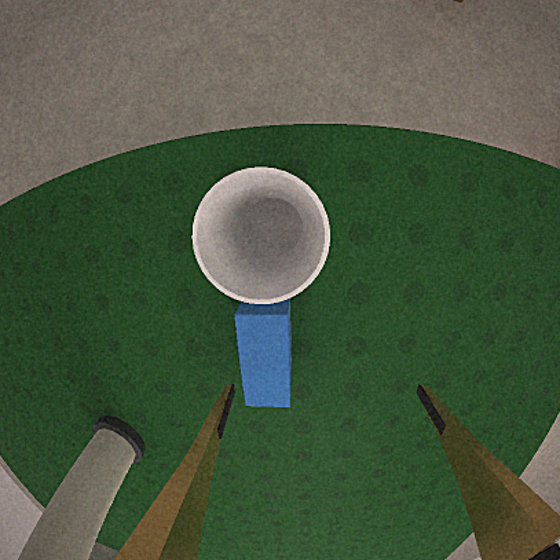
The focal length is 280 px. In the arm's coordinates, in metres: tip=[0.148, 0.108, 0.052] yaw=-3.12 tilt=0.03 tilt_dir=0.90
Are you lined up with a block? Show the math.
Block: at (264, 352)
Spot straight below the gripper: (316, 301)
Gap right in the picture ~ -0.043 m
Gap up in the picture ~ -0.029 m
Picture right, in the arm's axes = (cos(yaw), sin(yaw)) = (cos(-3.12), sin(-3.12)) = (-1.000, -0.022)
Picture up, in the arm's axes = (-sin(yaw), cos(yaw)) = (0.022, -1.000)
Move = gap right * picture right + gap up * picture up = -0.043 * (-1.000, -0.022) + (-0.029) * (0.022, -1.000) = (0.042, 0.030) m
Goal = tip + move = (0.148, 0.108) + (0.042, 0.030) = (0.190, 0.138) m
Length of the move = sqrt(0.042**2 + 0.030**2) = 0.052 m
Lined up (within 0.02 m)? 0.052 >= 0.02, so no
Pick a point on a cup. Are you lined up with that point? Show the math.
Cup: at (260, 235)
Spot straight below the gripper: (316, 301)
Gap right in the picture ~ -0.052 m
Gap up in the picture ~ 0.060 m
Picture right, in the arm's axes = (cos(yaw), sin(yaw)) = (cos(-3.12), sin(-3.12)) = (-1.000, -0.022)
Picture up, in the arm's axes = (-sin(yaw), cos(yaw)) = (0.022, -1.000)
Move = gap right * picture right + gap up * picture up = -0.052 * (-1.000, -0.022) + 0.060 * (0.022, -1.000) = (0.053, -0.059) m
Goal = tip + move = (0.148, 0.108) + (0.053, -0.059) = (0.201, 0.049) m
Length of the move = sqrt(0.053**2 + (-0.059)**2) = 0.079 m
Lined up (within 0.02 m)? 0.079 >= 0.02, so no
